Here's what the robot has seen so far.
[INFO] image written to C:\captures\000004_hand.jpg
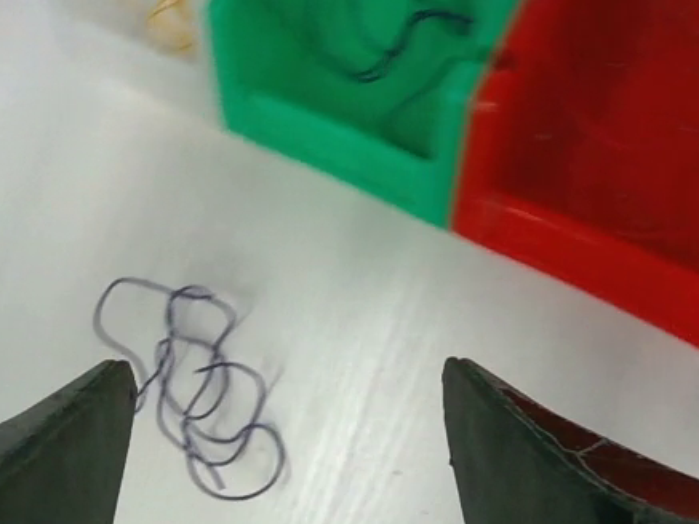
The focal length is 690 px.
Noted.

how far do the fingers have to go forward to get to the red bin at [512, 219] 10.0 cm
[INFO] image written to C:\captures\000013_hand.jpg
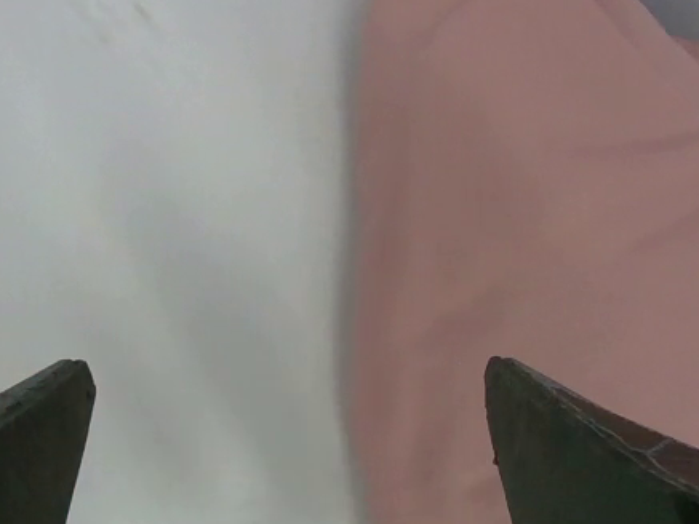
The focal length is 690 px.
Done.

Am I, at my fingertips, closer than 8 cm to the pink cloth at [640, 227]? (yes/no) no
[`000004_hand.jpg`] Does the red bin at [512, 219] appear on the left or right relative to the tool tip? right
